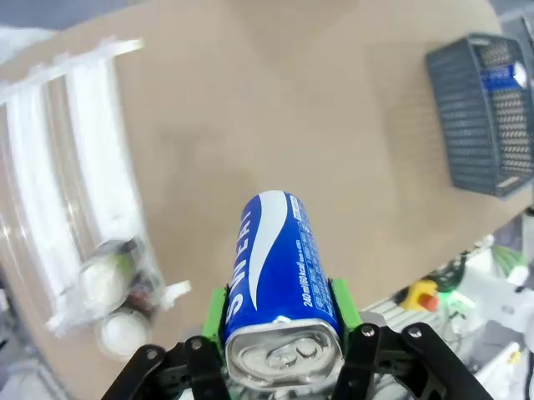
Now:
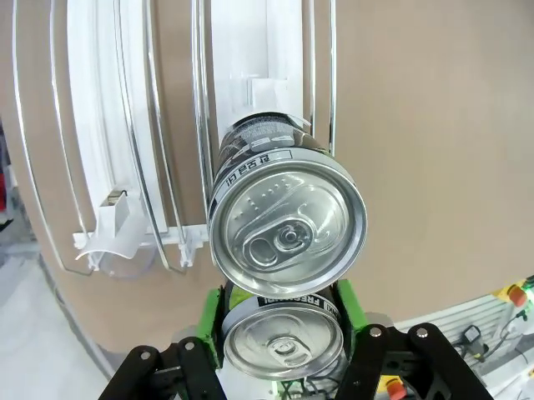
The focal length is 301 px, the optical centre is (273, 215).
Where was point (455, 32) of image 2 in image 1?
[230, 142]
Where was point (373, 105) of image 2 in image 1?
[187, 211]
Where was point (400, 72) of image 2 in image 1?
[197, 185]
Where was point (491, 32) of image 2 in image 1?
[262, 126]
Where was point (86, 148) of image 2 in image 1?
[48, 267]
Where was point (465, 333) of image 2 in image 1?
hidden
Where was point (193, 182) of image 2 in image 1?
hidden
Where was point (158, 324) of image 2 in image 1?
[111, 372]
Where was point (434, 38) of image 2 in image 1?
[215, 155]
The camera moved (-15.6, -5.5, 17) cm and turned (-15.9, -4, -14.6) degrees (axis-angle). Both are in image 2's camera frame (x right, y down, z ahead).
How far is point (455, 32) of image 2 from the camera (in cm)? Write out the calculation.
Same point in image 1: (230, 142)
Lens distortion: too large to triangulate
Depth ≈ 20.1 cm
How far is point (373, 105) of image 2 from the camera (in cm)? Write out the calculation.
Same point in image 1: (187, 211)
Lens distortion: too large to triangulate
Depth ≈ 22.9 cm
